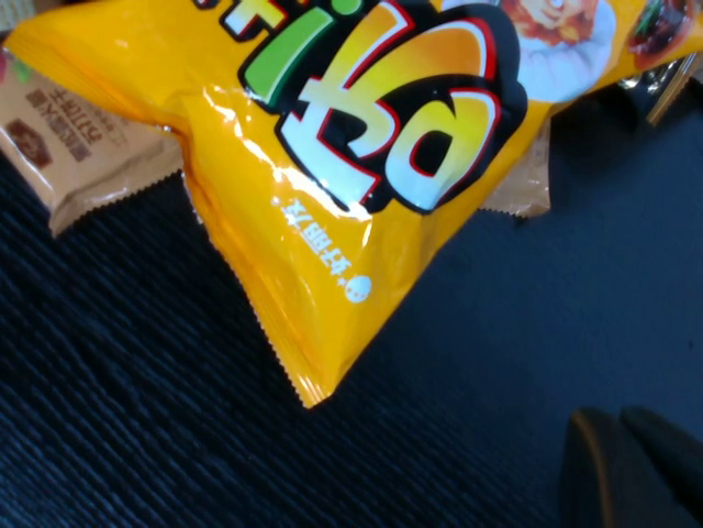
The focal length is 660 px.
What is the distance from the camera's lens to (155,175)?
0.267 m

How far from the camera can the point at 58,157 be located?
24.7 centimetres

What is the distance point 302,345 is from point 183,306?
0.056m

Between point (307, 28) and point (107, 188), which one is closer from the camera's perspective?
point (307, 28)

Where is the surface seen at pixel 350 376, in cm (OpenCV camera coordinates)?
(0.1, 4.0, 27.5)

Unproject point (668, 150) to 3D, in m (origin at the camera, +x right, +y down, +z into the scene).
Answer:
(0.160, -0.065, 0.336)

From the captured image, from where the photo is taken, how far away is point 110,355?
10.02 inches

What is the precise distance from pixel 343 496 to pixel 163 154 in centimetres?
15.3

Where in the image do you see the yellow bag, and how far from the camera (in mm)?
(363, 144), 214 mm

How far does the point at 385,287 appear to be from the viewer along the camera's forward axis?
23.6cm

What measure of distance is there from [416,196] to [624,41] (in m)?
0.092

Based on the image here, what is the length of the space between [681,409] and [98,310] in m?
0.258

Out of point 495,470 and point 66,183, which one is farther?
point 495,470

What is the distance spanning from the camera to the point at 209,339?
10.41 inches

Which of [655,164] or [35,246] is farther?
[655,164]

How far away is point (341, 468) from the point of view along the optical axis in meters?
0.267

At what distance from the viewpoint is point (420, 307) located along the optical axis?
0.287 metres

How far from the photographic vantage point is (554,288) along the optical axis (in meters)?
0.305
